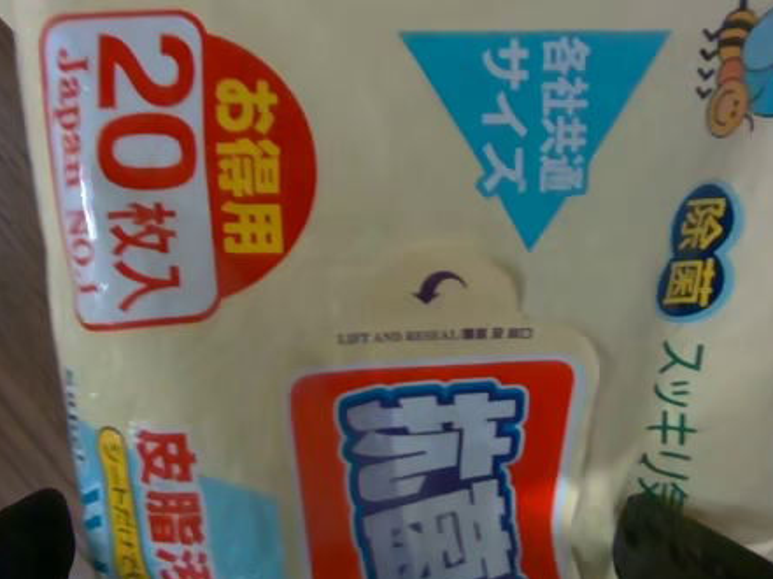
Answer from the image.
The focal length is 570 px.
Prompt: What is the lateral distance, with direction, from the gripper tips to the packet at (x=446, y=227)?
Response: Should be 1.4 centimetres to the right.

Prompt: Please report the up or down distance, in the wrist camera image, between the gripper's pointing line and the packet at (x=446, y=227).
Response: Looks like 5.1 centimetres up.

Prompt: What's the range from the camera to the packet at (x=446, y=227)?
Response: The depth is 7.3 centimetres.

